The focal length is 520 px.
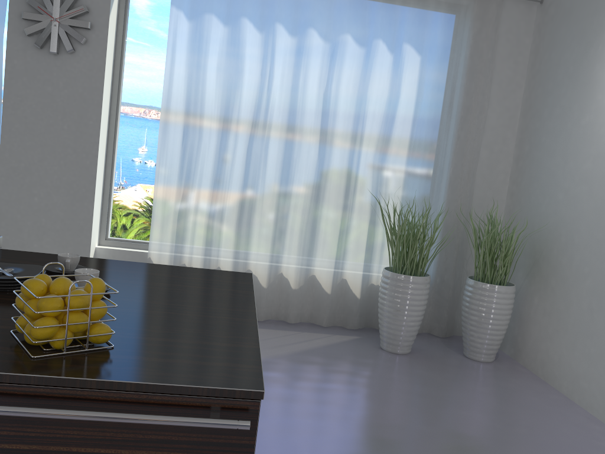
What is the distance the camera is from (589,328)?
11.7ft

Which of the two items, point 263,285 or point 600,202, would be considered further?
point 263,285

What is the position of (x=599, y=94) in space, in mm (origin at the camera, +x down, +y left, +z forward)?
(-941, -2106, 3717)

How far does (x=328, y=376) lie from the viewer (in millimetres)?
3546

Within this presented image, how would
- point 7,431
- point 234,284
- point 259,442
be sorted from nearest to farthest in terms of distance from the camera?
point 7,431 < point 234,284 < point 259,442

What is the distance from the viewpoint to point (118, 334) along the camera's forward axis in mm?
1389

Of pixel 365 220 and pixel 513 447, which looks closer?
pixel 513 447

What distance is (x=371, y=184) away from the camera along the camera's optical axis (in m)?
4.56

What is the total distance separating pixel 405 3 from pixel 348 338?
2.89 metres

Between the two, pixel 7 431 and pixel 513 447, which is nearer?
pixel 7 431

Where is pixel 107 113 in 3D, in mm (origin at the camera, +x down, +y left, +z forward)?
(-949, 1633, 4396)

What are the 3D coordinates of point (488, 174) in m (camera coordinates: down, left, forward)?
(-0.48, -1.71, 4.80)

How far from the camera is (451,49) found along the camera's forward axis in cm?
453

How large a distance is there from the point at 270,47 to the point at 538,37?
7.71 ft

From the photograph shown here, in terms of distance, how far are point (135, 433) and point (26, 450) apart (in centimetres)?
22

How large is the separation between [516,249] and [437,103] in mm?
1422

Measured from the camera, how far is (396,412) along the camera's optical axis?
3107 millimetres

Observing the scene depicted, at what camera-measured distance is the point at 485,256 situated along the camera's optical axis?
13.6ft

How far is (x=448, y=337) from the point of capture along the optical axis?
4837 millimetres

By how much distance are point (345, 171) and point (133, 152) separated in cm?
184

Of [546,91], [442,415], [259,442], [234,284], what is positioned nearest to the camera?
[234,284]

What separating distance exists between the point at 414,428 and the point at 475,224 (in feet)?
7.99

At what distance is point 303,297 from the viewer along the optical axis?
4.66 metres
